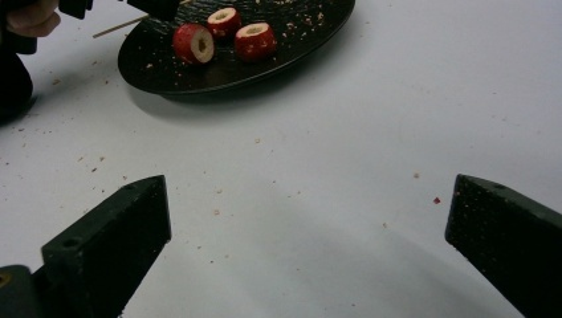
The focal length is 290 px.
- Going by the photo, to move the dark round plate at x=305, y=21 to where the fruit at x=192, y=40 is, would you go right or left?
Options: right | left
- left
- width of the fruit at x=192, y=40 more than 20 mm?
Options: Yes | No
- Yes
